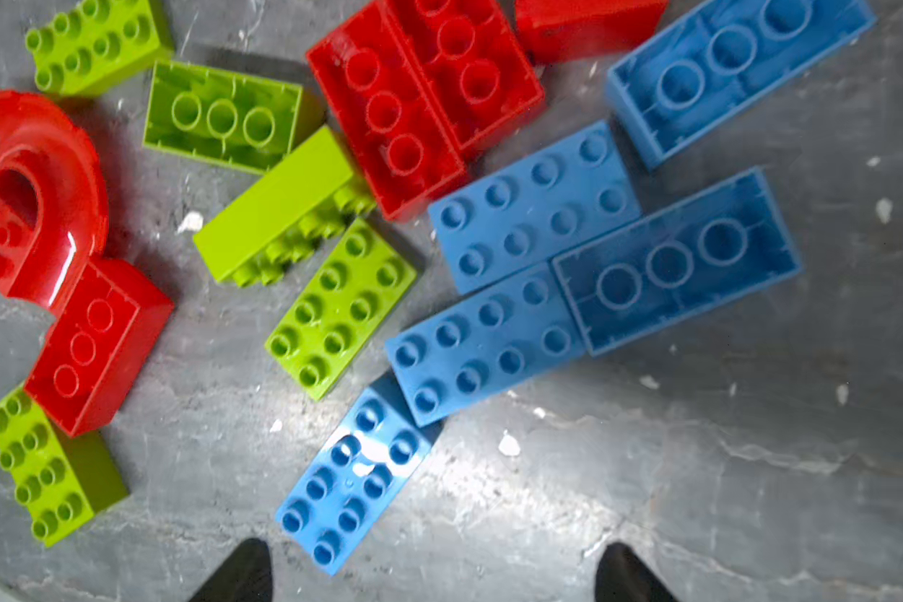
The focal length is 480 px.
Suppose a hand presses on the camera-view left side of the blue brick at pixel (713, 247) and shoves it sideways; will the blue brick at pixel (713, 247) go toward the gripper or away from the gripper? away from the gripper
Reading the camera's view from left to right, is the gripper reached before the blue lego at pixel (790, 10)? yes
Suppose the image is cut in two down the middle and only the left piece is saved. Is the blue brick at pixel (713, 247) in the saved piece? no
